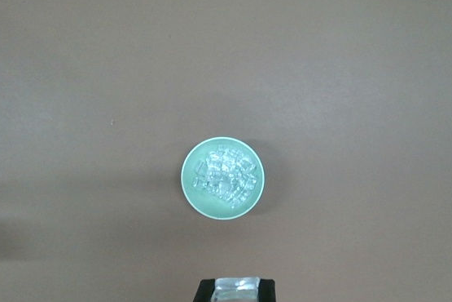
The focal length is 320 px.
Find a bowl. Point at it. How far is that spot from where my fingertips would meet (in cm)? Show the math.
Where the fingertips would meet: at (236, 296), depth: about 16.4 cm
Bowl: at (191, 198), depth: about 52.5 cm
Ahead = object depth - fingertip depth = 52.5 - 16.4 = 36.1 cm
Right of the fingertips: about -9.8 cm
Down from the fingertips: about -3.1 cm
Distance = sqrt(ahead^2 + right^2 + down^2) = sqrt(36.1^2 + (-9.8)^2 + (-3.1)^2) = 37.5 cm
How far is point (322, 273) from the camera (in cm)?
58.9
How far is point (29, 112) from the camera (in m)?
0.545
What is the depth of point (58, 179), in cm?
56.3
